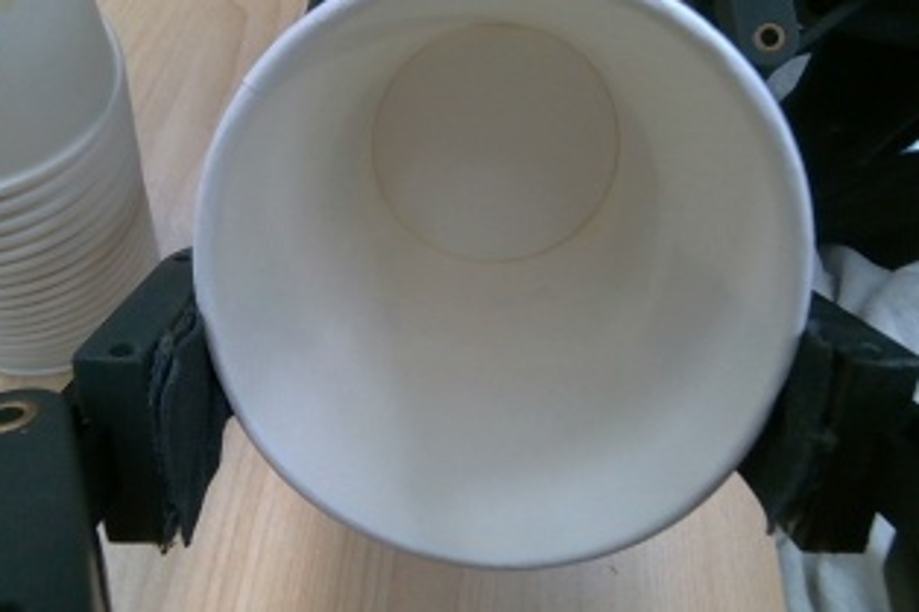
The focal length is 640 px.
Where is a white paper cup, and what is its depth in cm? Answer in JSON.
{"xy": [501, 235], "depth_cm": 12.8}
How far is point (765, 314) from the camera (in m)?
0.079
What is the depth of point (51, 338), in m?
0.184
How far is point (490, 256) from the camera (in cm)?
13.1
